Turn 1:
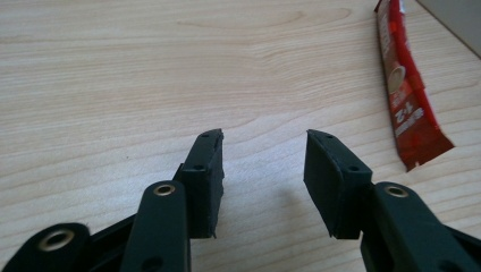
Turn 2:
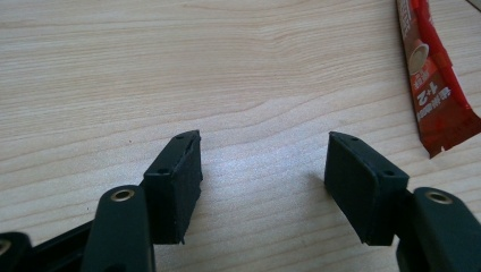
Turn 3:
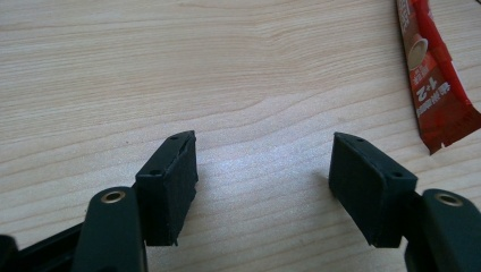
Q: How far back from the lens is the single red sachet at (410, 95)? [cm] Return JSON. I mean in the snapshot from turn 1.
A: {"answer_cm": 13.1}
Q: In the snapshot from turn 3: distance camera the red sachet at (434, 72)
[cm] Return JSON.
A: {"answer_cm": 11.7}
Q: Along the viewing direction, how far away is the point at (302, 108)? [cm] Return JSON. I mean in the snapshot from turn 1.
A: {"answer_cm": 14.8}
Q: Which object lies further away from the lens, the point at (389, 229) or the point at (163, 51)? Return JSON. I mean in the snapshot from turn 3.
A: {"answer": "point at (163, 51)"}
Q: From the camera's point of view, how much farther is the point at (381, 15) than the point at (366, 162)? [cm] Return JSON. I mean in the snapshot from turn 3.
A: {"answer_cm": 9.8}
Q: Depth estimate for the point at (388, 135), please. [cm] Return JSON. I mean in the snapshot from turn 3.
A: {"answer_cm": 12.3}
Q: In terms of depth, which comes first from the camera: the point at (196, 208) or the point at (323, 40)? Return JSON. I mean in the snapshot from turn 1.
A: {"answer": "point at (196, 208)"}
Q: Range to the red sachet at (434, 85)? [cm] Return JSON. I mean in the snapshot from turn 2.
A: {"answer_cm": 11.9}
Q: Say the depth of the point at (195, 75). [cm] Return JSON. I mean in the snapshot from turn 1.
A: {"answer_cm": 15.6}
